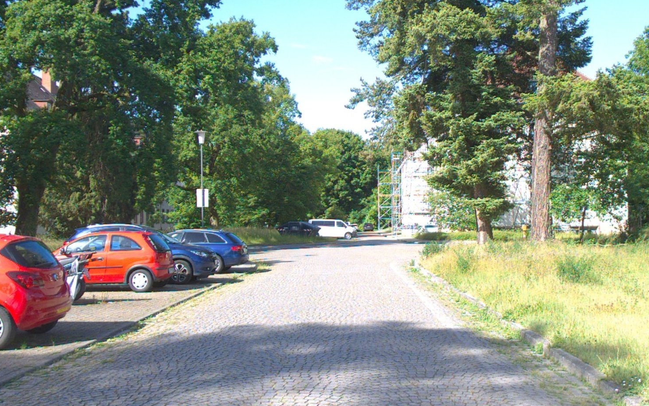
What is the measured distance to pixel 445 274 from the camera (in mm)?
19781

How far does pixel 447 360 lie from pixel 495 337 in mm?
2112

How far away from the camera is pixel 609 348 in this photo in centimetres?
775

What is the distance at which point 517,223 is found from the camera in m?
66.1

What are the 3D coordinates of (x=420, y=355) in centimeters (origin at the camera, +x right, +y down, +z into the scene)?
(112, 170, 825)

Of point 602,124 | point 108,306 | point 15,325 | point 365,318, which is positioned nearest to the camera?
point 15,325

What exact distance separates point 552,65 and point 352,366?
25986 millimetres

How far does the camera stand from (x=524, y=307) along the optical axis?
1100cm

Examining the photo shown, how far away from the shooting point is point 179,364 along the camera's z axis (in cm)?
813

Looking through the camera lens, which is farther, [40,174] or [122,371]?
[40,174]

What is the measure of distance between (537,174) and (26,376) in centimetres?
2640

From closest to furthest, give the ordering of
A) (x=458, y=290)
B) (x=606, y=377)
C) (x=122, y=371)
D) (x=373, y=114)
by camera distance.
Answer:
(x=606, y=377) → (x=122, y=371) → (x=458, y=290) → (x=373, y=114)

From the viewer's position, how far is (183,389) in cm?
681

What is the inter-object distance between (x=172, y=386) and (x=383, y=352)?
2651 mm

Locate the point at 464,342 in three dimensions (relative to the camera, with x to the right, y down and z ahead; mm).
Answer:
(1831, 1732, 9180)

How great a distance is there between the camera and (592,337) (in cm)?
836

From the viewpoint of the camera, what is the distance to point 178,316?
42.3 ft

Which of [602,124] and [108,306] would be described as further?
[602,124]

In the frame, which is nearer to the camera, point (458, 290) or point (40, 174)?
point (458, 290)

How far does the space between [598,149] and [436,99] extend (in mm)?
7593

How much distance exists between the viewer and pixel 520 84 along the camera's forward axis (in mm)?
34984

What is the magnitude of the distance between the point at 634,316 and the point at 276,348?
16.9 ft

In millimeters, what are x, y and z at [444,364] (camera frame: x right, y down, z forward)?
(1319, 1692, 7750)
